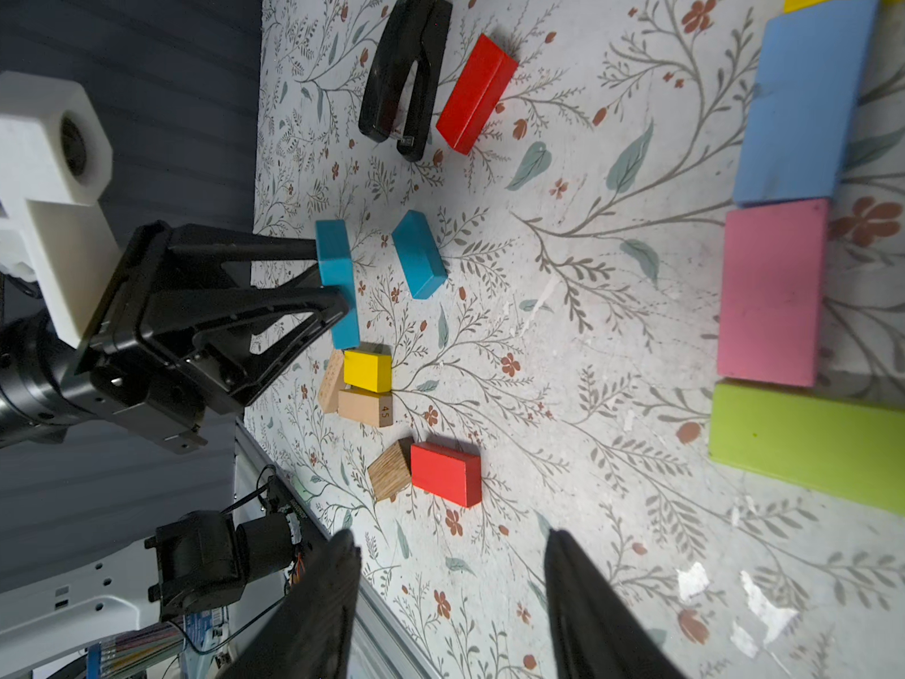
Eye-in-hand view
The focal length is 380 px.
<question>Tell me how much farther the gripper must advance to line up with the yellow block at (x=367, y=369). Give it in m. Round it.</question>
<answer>0.23 metres</answer>
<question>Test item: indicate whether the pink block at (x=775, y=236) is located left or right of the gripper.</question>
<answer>right</answer>
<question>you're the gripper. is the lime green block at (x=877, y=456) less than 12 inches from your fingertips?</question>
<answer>yes</answer>
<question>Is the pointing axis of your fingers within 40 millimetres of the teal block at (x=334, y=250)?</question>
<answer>no</answer>
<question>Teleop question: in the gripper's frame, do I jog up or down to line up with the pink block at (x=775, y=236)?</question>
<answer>up</answer>
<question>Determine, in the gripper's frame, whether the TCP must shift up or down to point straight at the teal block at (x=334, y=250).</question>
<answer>up</answer>
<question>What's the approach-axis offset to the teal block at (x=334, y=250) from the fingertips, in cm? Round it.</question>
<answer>11 centimetres</answer>
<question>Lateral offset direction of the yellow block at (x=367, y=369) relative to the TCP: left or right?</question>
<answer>left</answer>
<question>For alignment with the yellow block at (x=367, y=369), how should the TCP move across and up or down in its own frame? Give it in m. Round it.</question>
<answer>left: 0.08 metres / down: 0.09 metres</answer>
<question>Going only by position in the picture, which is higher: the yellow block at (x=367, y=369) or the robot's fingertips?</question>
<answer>the yellow block at (x=367, y=369)</answer>
